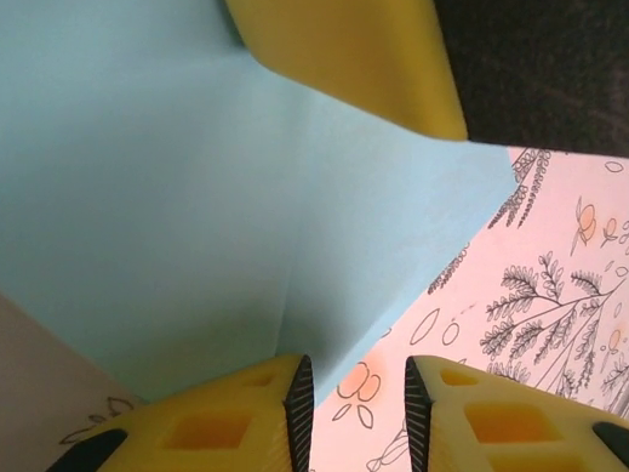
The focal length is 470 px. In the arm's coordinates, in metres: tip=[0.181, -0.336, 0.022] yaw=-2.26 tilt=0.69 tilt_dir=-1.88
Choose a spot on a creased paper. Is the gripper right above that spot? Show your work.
Creased paper: pixel (139, 153)
Spot straight below the gripper: (332, 358)
Error right in the picture ≈ -0.034 m
Error up in the picture ≈ 0.046 m
Picture right, in the arm's axes = (cos(yaw), sin(yaw)) = (cos(-2.26), sin(-2.26)) = (-0.636, -0.772)
Picture up, in the arm's axes = (-sin(yaw), cos(yaw)) = (0.772, -0.636)
Move = error right × picture right + error up × picture up = -0.034 × (-0.636, -0.772) + 0.046 × (0.772, -0.636) = (0.057, -0.003) m
New position = tip + move = (0.181, -0.336) + (0.057, -0.003) = (0.238, -0.339) m
Length of the move = √(0.057² + (-0.003)²) = 0.057 m
Lined up (within 0.02 m)? 0.057 ≥ 0.02, so no
